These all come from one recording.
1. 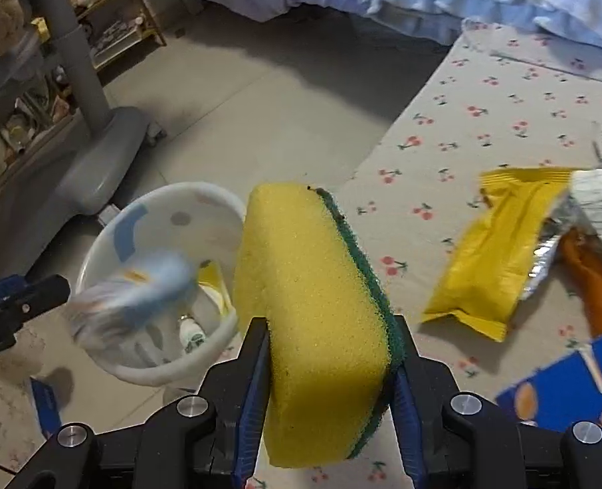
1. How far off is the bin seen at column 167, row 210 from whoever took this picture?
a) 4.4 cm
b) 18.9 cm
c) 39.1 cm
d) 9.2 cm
c
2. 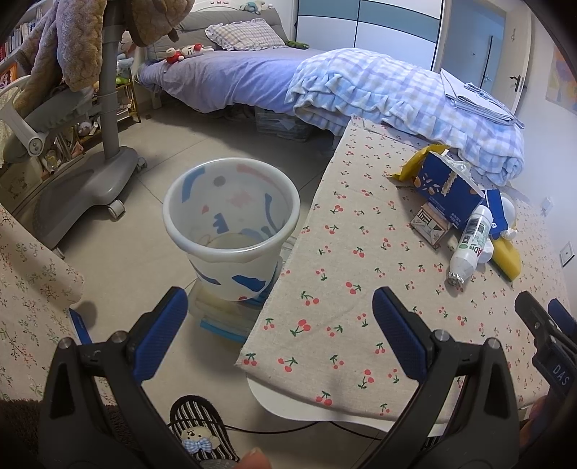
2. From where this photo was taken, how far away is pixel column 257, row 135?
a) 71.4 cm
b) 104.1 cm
b
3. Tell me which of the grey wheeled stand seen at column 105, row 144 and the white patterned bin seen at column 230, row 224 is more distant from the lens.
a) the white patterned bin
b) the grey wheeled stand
b
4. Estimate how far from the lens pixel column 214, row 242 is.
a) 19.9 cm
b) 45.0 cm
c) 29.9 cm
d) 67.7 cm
b
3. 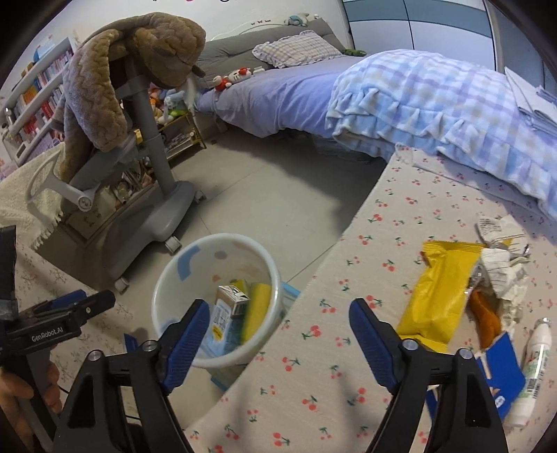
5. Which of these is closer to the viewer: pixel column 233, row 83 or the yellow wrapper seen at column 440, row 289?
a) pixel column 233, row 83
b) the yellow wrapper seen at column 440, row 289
b
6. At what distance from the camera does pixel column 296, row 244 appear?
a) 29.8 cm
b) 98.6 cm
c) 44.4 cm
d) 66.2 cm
d
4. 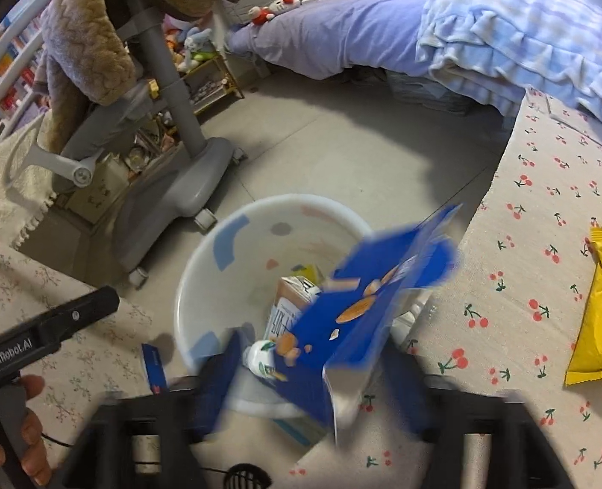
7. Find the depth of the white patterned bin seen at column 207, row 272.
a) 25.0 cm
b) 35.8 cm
a
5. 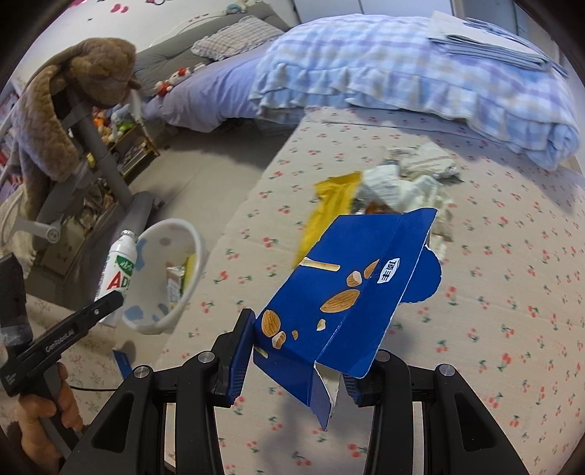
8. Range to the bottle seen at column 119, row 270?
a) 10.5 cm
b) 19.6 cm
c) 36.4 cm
b
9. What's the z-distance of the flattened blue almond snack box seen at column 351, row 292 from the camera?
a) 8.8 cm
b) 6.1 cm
a
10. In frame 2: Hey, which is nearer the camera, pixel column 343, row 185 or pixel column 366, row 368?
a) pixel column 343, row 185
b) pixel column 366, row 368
b
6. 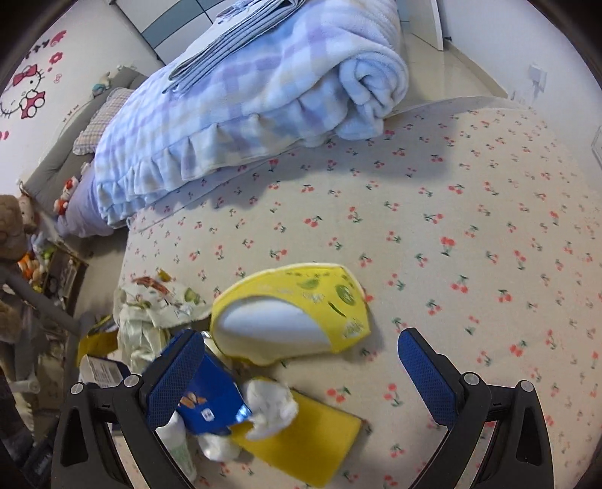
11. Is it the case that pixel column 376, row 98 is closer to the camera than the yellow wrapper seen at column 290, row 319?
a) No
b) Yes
a
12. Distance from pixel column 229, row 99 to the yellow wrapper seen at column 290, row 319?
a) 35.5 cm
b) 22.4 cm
b
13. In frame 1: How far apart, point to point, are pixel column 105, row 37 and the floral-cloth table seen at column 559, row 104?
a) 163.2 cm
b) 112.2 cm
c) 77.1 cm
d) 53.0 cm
a
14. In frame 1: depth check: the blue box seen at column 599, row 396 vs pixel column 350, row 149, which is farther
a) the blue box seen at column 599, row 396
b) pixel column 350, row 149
b
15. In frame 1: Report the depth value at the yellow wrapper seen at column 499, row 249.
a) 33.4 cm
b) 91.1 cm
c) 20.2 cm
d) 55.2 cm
c
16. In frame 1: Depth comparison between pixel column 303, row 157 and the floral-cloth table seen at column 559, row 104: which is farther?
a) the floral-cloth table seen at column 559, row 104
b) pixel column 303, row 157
b
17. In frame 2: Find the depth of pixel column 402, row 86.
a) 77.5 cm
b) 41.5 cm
b
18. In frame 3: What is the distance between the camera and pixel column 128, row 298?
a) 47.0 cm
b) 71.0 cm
b
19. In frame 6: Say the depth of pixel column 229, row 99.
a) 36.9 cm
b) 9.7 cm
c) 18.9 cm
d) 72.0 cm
c
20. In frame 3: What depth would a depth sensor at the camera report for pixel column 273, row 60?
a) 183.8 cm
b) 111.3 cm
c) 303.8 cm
b
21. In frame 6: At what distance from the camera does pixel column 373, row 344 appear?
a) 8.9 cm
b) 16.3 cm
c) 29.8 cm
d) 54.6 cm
b
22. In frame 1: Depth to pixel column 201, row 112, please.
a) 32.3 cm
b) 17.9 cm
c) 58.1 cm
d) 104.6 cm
d
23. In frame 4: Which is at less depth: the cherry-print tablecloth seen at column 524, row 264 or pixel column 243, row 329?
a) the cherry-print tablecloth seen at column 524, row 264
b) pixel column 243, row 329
a
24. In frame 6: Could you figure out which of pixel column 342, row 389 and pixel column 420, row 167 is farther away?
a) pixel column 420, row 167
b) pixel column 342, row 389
a
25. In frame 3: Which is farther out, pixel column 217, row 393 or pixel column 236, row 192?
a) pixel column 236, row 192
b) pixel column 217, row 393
a
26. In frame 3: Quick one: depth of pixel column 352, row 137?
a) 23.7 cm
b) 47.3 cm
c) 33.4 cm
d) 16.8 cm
b
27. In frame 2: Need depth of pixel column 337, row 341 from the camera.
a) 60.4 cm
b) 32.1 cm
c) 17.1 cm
c
